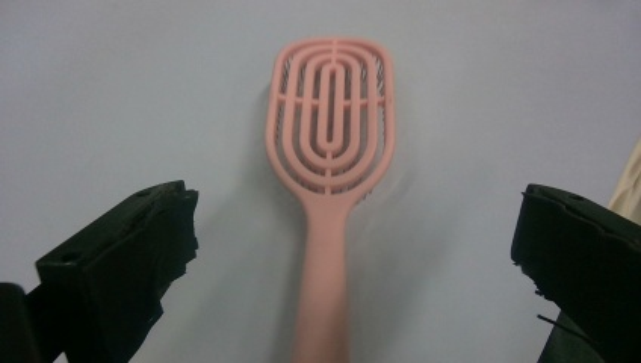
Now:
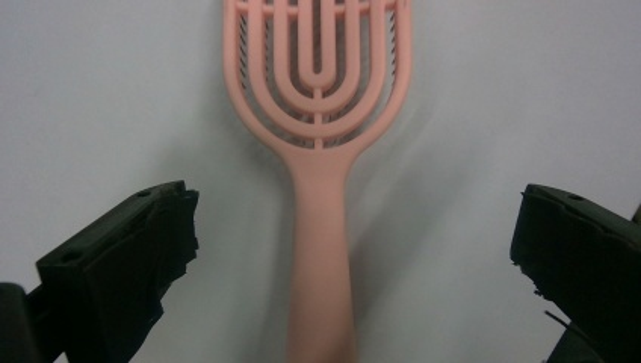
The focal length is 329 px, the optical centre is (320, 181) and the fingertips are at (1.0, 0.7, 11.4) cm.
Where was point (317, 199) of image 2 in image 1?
[325, 230]
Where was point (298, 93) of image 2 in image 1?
[315, 154]
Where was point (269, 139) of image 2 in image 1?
[292, 186]
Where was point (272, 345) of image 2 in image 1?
out of view
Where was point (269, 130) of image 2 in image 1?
[293, 180]
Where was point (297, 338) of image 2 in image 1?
[299, 337]
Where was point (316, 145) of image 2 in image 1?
[326, 192]
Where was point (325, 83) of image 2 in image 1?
[335, 149]
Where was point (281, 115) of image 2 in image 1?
[302, 169]
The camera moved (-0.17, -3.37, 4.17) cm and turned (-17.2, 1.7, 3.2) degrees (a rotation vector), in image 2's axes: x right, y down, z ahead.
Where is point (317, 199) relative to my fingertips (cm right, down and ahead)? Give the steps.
Same point in image 1: (325, 230)
Lens distortion: small
Without the rotation = (325, 230) rotated by (17.2, -1.7, -3.2) degrees = (315, 130)
Parallax in y = 130 − 199 = -69 px
Pixels from centre = 130 − 181 = -51 px
Depth = (focal length × move down − pixels from centre × move ahead) / parallax = (329 × (-3.37) − (-51) × 4.17) / (-69) = (-1108.73 − (-212.67)) / (-69) = -896.06 / (-69) = 13.0 cm
Right of the camera = (x − centre x) × depth / focal length = (317 − 320) × 13.0 / 329 = -0.1 cm
Down from the camera = (y − centre y) × depth / focal length = (199 − 181) × 13.0 / 329 = 0.7 cm
From the fingertips = (right, down, depth) − fingertips = (-0.1, 0.7, 13.0) − (1.0, 0.7, 11.4) = (-1.1, 0.0, 1.6) cm
Is that point where the fingertips would close? no
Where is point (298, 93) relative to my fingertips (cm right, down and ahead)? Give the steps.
Same point in image 1: (315, 154)
Lens distortion: small
Without the rotation = (315, 154) rotated by (17.2, -1.7, -3.2) degrees = (300, 49)
Parallax in y = 49 − 93 = -44 px
Pixels from centre = 49 − 181 = -132 px
Depth = (focal length × move down − pixels from centre × move ahead) / parallax = (329 × (-3.37) − (-132) × 4.17) / (-44) = (-1108.73 − (-550.44)) / (-44) = -558.29 / (-44) = 12.7 cm
Right of the camera = (x − centre x) × depth / focal length = (298 − 320) × 12.7 / 329 = -0.8 cm
Down from the camera = (y − centre y) × depth / focal length = (93 − 181) × 12.7 / 329 = -3.4 cm
From the fingertips = (right, down, depth) − fingertips = (-0.8, -3.4, 12.7) − (1.0, 0.7, 11.4) = (-1.8, -4.1, 1.3) cm
Is that point where the fingertips would close? no
